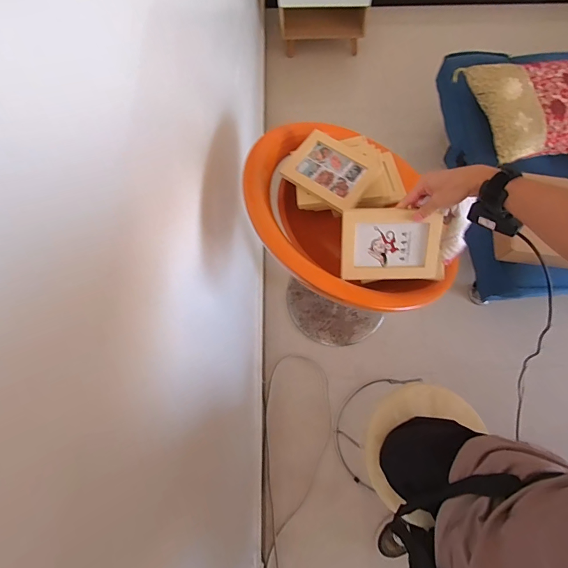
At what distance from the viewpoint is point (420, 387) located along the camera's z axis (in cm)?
86.8

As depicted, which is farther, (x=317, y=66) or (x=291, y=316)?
(x=317, y=66)

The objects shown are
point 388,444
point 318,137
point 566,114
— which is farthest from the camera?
point 566,114

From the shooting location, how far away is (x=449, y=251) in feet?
2.021

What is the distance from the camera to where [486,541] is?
1.242 feet

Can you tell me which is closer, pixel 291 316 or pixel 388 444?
pixel 388 444

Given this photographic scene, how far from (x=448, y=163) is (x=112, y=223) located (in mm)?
1299

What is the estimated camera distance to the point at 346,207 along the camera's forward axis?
2.117 ft

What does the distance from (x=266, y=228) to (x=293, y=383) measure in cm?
87.0

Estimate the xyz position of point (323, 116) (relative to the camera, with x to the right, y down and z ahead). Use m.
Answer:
(0.224, -0.932, 1.957)

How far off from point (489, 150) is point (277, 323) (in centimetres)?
94.7

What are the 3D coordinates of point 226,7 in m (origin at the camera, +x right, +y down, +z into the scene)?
(-0.143, -0.693, 0.882)

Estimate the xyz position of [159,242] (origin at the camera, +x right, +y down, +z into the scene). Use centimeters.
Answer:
(-18.1, -6.2, 55.5)

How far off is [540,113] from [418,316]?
0.785 m

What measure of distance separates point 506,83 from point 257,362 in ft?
3.943

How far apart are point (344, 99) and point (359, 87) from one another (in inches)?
3.91

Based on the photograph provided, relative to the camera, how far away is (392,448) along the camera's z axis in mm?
763

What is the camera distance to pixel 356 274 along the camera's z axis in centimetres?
60.8

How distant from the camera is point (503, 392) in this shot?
1.224m

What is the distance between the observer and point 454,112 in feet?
4.065

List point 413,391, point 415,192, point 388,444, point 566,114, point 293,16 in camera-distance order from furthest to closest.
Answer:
1. point 293,16
2. point 566,114
3. point 413,391
4. point 388,444
5. point 415,192

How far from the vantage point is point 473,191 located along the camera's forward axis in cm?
46.5

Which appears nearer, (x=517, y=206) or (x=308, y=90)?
(x=517, y=206)
